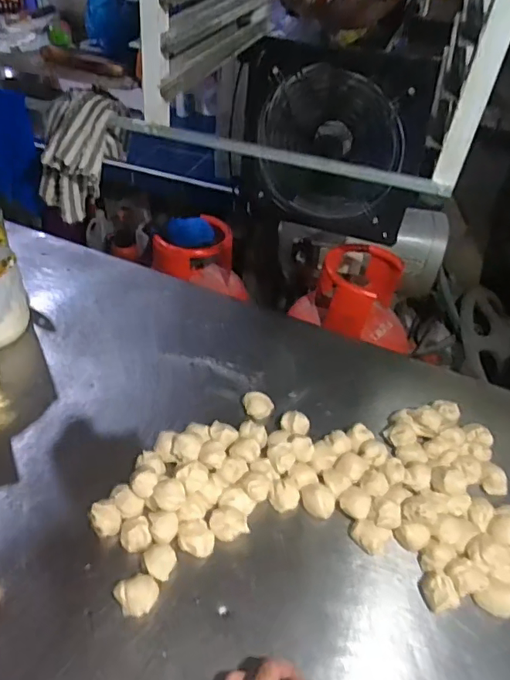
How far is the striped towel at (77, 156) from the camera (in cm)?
73.6
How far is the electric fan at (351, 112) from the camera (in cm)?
103.2
